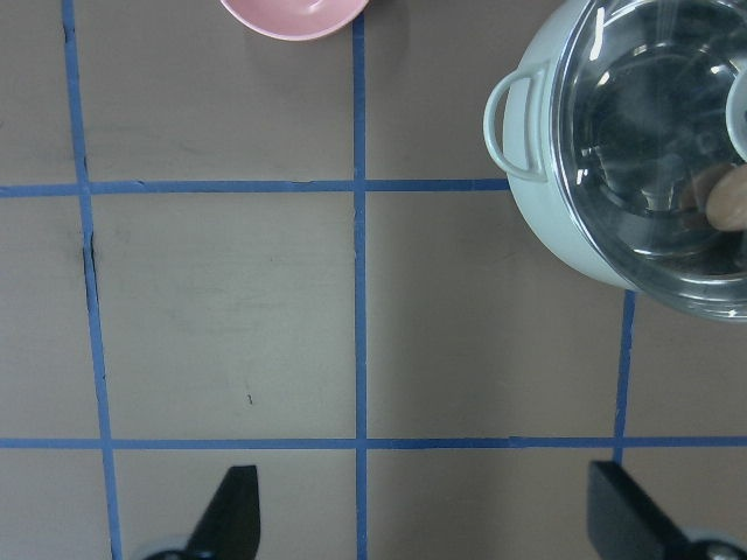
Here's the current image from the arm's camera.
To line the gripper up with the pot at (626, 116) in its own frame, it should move 0.179 m right and 0.157 m up.
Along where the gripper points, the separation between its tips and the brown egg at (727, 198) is 0.245 m.
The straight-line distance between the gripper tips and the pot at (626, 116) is 0.361 m.
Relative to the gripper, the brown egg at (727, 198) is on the right.
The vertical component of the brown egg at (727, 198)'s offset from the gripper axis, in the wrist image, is 0.093 m up.
